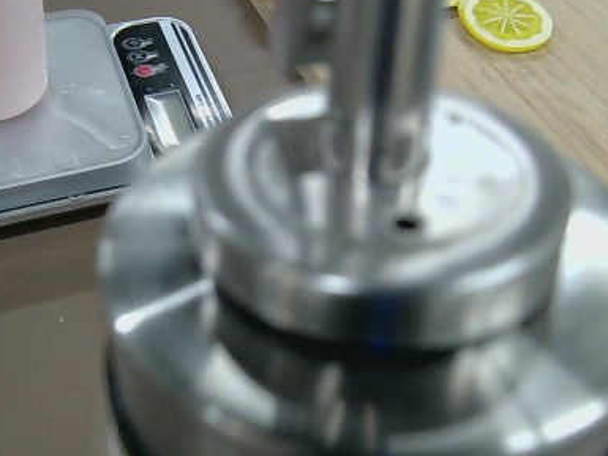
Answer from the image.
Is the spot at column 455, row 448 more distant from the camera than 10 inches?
No
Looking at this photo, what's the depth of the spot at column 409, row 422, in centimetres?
15.0
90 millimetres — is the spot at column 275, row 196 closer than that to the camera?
No
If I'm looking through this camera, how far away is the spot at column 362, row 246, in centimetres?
15.1
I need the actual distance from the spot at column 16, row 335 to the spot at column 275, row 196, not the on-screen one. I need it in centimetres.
22.9
